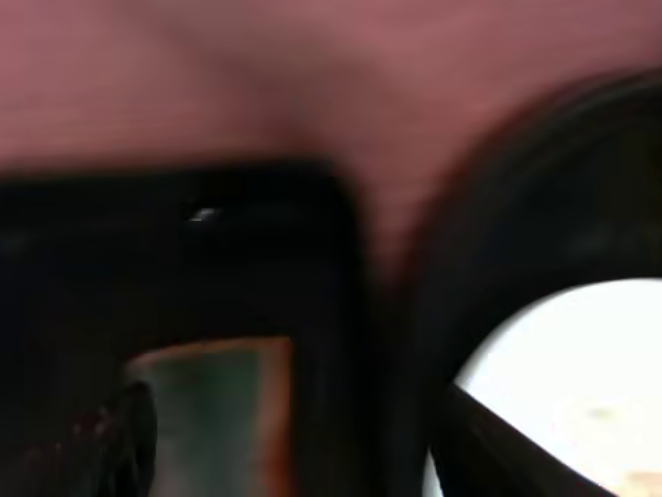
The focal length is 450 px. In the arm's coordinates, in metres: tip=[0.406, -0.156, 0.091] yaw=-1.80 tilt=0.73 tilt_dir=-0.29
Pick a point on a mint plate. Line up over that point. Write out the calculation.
Mint plate: pixel (607, 387)
Going straight down, the gripper lands at: (279, 391)
Offset right in the image ≈ 0.140 m
Offset up in the image ≈ 0.002 m
Image right, in the arm's axes = (cos(yaw), sin(yaw)) = (cos(-1.80), sin(-1.80)) = (-0.227, -0.974)
Image up, in the arm's axes = (-sin(yaw), cos(yaw)) = (0.974, -0.227)
Move = offset right × image right + offset up × image up = 0.140 × (-0.227, -0.974) + 0.002 × (0.974, -0.227) = (-0.030, -0.137) m
New position = tip + move = (0.406, -0.156) + (-0.030, -0.137) = (0.376, -0.293) m
Distance to move = √((-0.030)² + (-0.137)²) = 0.140 m
Already lined up (within 0.02 m)? 0.140 ≥ 0.02, so no
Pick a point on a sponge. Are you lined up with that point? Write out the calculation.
Sponge: pixel (215, 406)
Going straight down, the gripper lands at: (279, 391)
Offset right in the image ≈ -0.026 m
Offset up in the image ≈ -0.006 m
Image right, in the arm's axes = (cos(yaw), sin(yaw)) = (cos(-1.80), sin(-1.80)) = (-0.227, -0.974)
Image up, in the arm's axes = (-sin(yaw), cos(yaw)) = (0.974, -0.227)
Move = offset right × image right + offset up × image up = -0.026 × (-0.227, -0.974) + (-0.006) × (0.974, -0.227) = (0.000, 0.027) m
New position = tip + move = (0.406, -0.156) + (0.000, 0.027) = (0.406, -0.129) m
Distance to move = √(0.000² + 0.027²) = 0.027 m
Lined up (within 0.02 m)? 0.027 ≥ 0.02, so no
